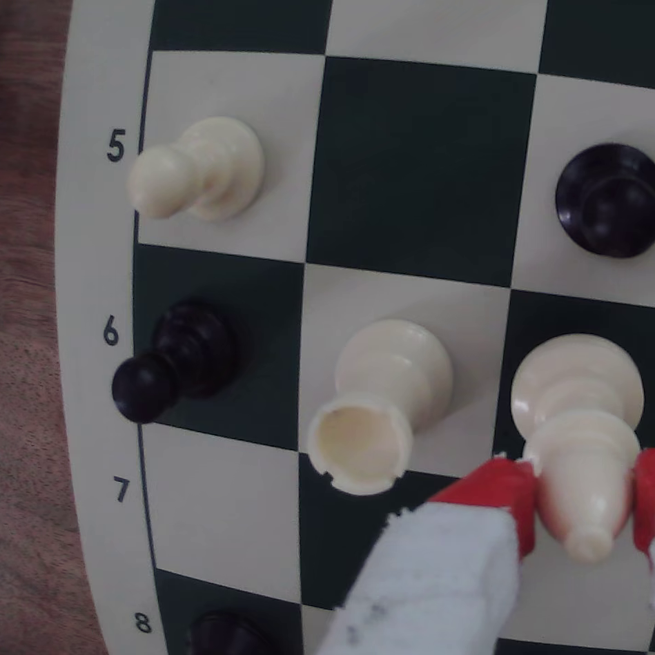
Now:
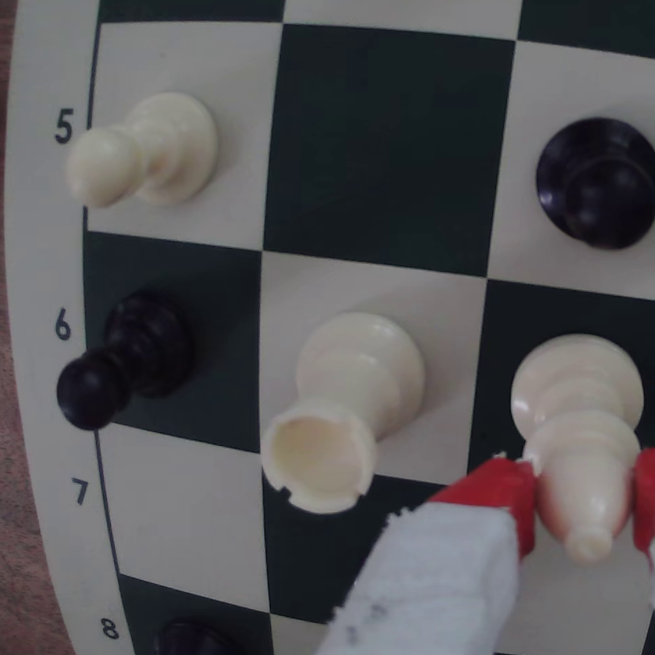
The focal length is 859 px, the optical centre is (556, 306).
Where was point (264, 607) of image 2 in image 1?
[296, 598]
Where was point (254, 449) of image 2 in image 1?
[292, 447]
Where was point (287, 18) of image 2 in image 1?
[329, 51]
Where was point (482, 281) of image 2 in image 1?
[506, 292]
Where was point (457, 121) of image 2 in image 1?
[484, 146]
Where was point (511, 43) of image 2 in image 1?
[532, 76]
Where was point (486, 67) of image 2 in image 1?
[509, 98]
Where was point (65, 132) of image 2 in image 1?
[117, 151]
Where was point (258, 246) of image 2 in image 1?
[301, 259]
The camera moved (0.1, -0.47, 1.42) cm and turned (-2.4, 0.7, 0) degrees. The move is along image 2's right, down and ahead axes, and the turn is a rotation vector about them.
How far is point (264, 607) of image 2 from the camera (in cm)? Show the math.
Same point in image 1: (296, 598)
Lens distortion: too large to triangulate
Depth ≈ 15.0 cm
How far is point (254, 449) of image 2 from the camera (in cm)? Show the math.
Same point in image 1: (292, 447)
Lens distortion: too large to triangulate
Depth ≈ 14.0 cm
